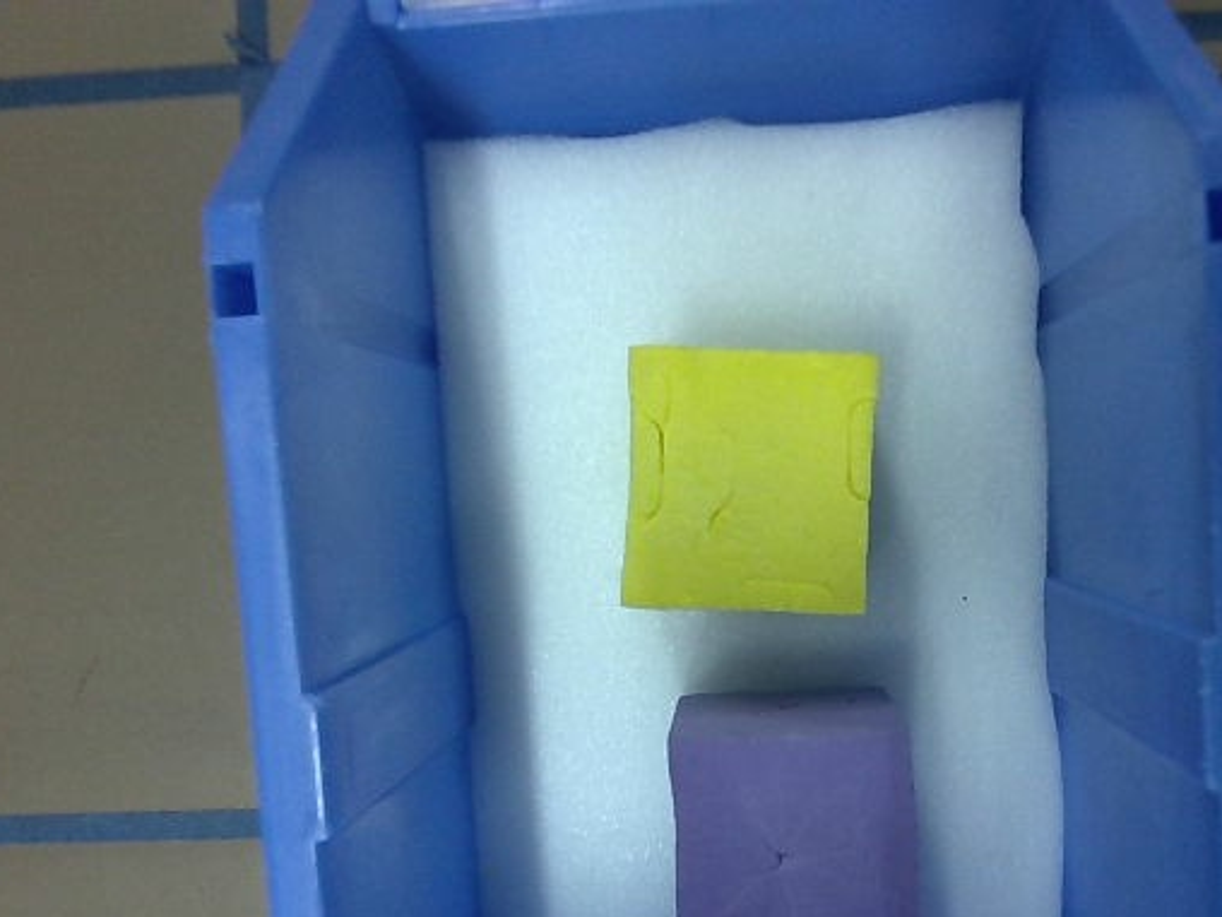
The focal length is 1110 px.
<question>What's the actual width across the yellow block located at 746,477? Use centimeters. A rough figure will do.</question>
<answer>6 cm</answer>
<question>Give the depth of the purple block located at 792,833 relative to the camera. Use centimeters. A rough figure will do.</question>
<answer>28 cm</answer>
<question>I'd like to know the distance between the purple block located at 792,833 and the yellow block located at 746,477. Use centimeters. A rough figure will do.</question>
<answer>9 cm</answer>
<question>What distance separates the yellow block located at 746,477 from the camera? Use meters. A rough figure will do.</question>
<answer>0.27 m</answer>
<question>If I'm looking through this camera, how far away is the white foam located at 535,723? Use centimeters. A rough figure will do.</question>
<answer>33 cm</answer>
